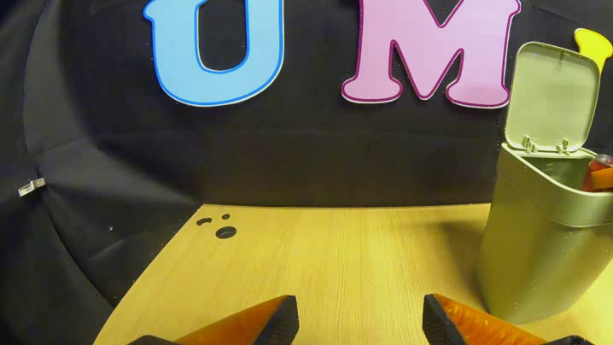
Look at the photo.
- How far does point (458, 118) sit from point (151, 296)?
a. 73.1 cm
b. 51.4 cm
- a
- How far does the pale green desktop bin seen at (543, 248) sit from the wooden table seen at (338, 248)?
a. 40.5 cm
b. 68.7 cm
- a
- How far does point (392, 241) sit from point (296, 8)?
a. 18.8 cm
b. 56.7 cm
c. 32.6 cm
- b
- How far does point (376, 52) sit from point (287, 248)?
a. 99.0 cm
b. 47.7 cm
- b
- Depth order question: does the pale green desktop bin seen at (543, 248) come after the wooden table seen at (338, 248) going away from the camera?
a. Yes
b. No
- b
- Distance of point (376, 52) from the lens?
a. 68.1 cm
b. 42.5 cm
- b
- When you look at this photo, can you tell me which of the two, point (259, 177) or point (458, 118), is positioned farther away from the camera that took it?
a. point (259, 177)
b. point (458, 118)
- a
